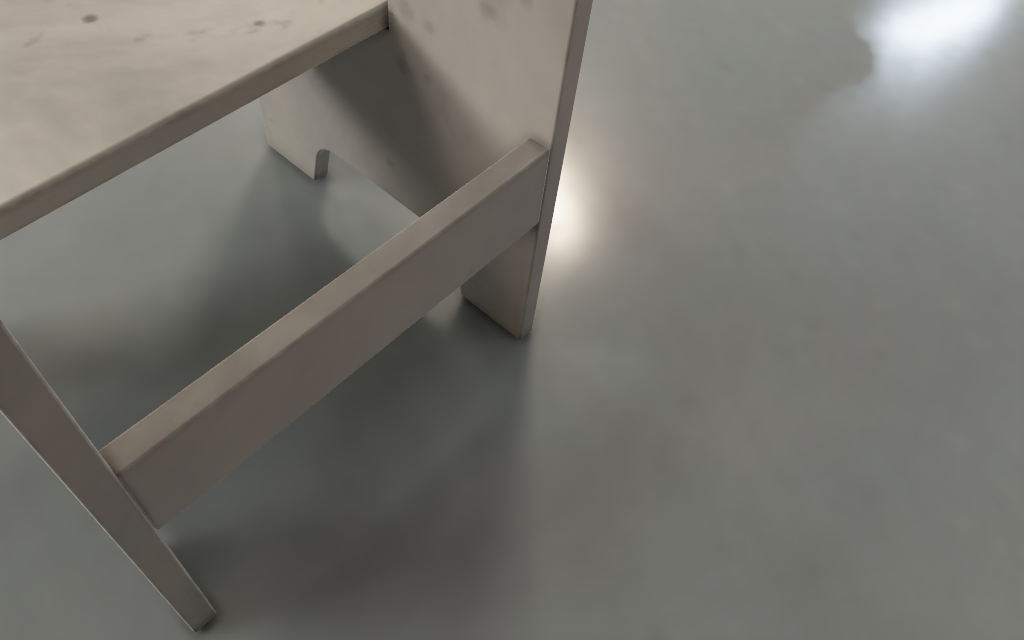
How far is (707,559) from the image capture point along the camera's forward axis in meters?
0.599

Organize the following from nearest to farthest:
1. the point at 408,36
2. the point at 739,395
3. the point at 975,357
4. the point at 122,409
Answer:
the point at 408,36 < the point at 122,409 < the point at 739,395 < the point at 975,357

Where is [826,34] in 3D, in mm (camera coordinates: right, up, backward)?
(390, 354, -1003)

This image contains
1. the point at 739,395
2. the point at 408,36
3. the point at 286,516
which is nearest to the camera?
the point at 408,36

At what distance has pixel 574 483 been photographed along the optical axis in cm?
62.5

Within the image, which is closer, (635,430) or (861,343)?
(635,430)

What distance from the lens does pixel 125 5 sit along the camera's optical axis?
0.519m

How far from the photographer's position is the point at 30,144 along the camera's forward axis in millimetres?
442

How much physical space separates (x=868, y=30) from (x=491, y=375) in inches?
27.84

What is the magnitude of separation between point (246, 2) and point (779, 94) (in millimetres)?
623

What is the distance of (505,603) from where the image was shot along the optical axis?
568 millimetres

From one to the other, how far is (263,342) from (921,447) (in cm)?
54.0

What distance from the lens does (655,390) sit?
0.680 meters

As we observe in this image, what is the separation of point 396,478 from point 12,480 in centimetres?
27.7

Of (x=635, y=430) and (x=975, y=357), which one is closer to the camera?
(x=635, y=430)

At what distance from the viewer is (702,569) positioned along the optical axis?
59.4cm

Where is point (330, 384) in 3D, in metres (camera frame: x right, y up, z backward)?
(-0.107, -0.038, -0.476)

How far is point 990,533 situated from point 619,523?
11.54 inches

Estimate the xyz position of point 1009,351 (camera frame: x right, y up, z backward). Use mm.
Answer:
(453, -29, -737)

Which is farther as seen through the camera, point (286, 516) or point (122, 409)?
point (122, 409)

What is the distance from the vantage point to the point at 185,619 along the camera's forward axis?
20.27 inches

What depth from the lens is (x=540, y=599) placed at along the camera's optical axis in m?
0.571

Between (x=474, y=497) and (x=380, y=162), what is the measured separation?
286 millimetres
